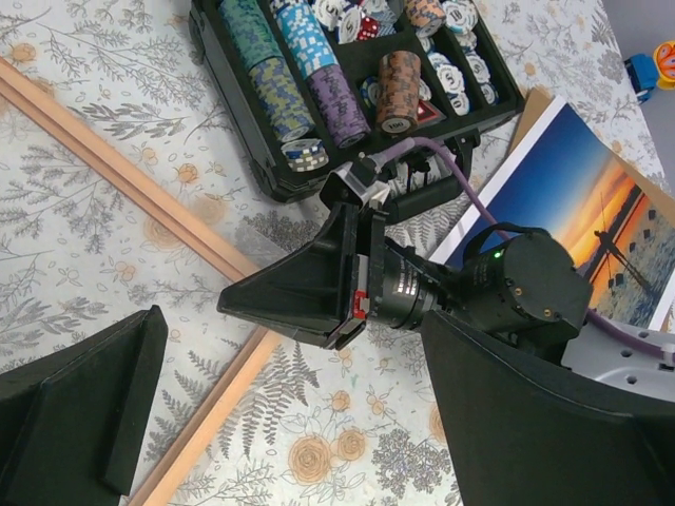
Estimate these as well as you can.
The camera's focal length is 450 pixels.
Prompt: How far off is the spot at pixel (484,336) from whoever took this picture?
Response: Maybe 11.9 cm.

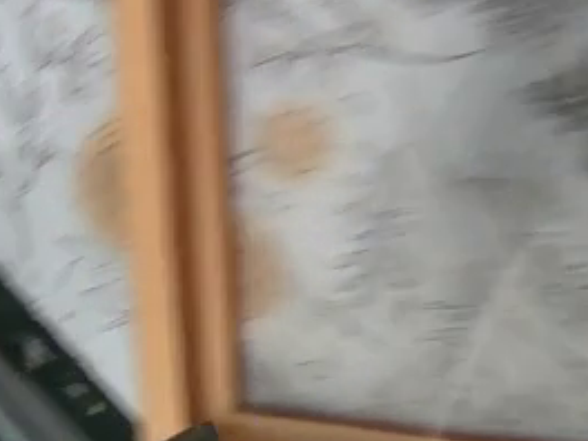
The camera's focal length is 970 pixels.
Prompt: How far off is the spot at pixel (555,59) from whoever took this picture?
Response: Maybe 21.4 cm.

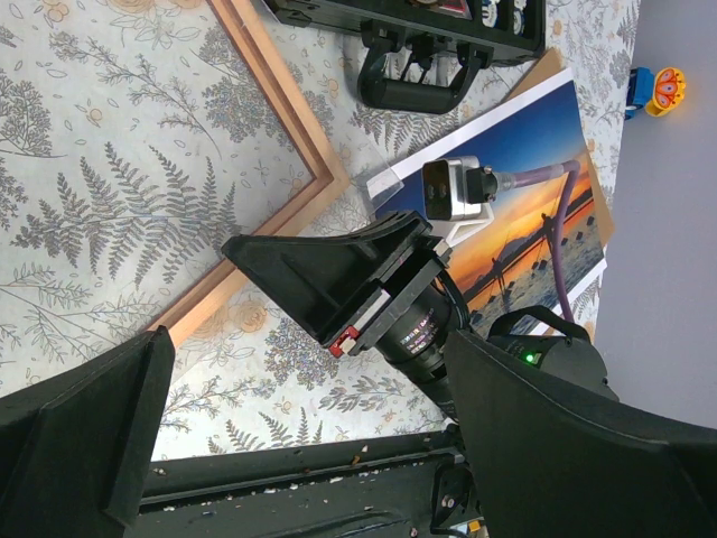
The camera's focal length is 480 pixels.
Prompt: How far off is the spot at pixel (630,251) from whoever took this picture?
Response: Maybe 82.5 cm.

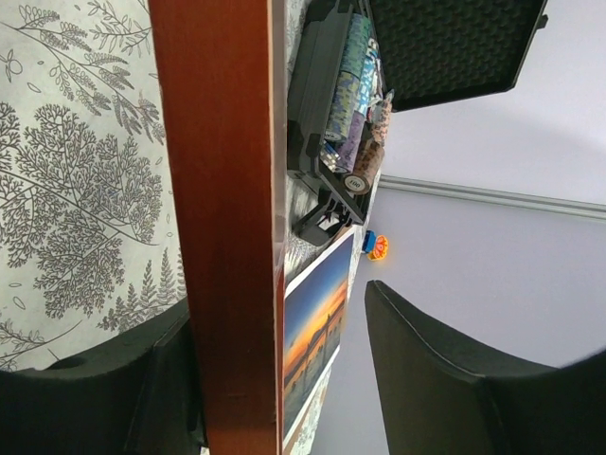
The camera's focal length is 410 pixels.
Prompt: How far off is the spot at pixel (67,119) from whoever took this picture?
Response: Maybe 20.0 cm.

